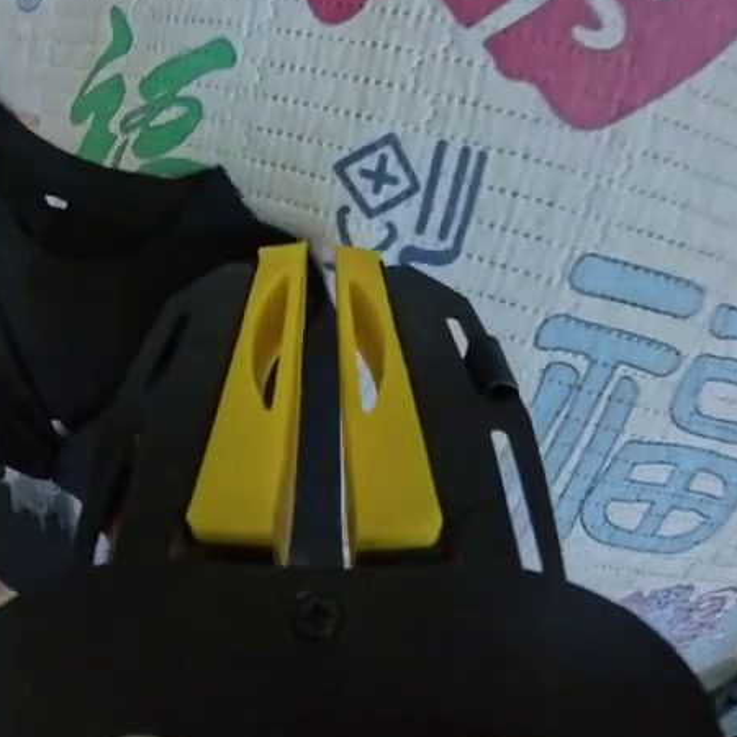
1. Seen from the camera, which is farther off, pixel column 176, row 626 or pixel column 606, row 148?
pixel column 606, row 148
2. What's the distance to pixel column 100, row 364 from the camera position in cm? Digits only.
22.6
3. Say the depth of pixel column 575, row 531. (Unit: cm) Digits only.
19.8
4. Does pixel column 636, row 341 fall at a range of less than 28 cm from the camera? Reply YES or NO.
YES.
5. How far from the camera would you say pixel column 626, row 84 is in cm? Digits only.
11.3
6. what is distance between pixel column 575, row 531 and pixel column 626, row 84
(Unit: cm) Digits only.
18.1
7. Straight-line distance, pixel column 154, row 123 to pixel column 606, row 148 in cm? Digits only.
17.3
